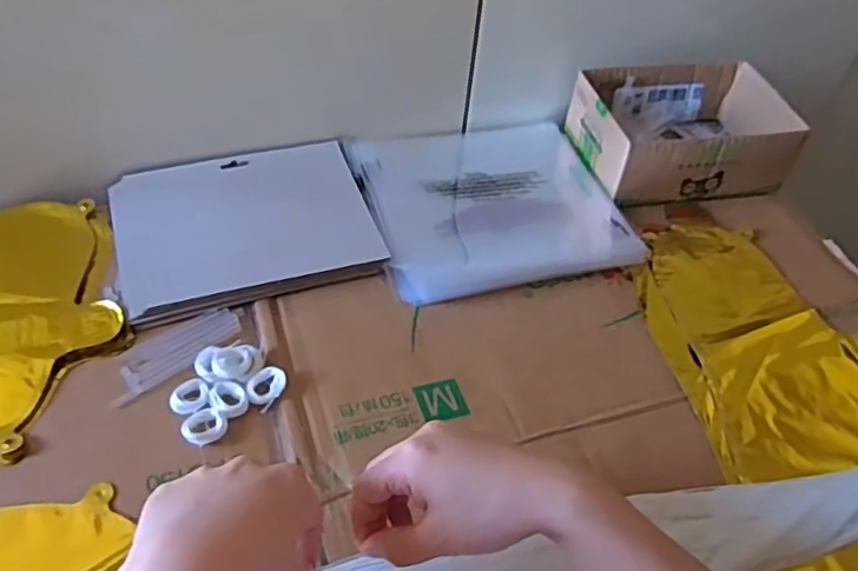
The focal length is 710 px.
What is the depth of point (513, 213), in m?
0.636
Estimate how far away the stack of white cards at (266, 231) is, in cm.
59.4
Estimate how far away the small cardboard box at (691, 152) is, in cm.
68.0
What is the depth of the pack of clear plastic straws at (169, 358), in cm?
51.0
